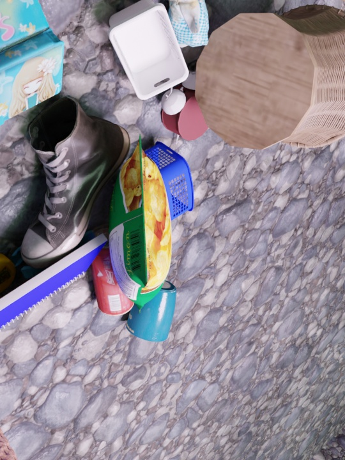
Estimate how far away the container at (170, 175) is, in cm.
95.0
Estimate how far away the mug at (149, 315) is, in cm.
114.1
